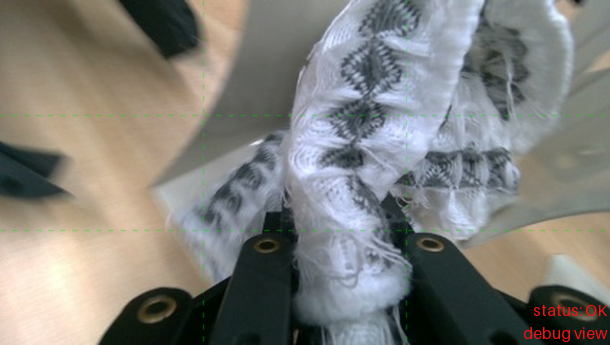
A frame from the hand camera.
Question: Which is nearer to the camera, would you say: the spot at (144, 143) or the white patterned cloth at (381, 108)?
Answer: The spot at (144, 143) and the white patterned cloth at (381, 108) differ in depth, and the closer of them is the white patterned cloth at (381, 108).

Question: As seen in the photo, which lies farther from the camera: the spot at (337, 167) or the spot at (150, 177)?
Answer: Of the spot at (337, 167) and the spot at (150, 177), the one with the larger depth is the spot at (150, 177).

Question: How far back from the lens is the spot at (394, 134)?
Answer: The spot at (394, 134) lies at roughly 2.9 in from the camera.

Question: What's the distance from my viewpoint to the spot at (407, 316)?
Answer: The depth of the spot at (407, 316) is 2.5 in.

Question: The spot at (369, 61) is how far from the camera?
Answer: The estimated depth of the spot at (369, 61) from the camera is 2.7 in.

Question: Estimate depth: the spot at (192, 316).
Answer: Measured from the camera, the spot at (192, 316) is 2.2 in away.

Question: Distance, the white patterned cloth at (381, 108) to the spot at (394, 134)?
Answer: Going straight from the white patterned cloth at (381, 108) to the spot at (394, 134) covers 0.3 in.

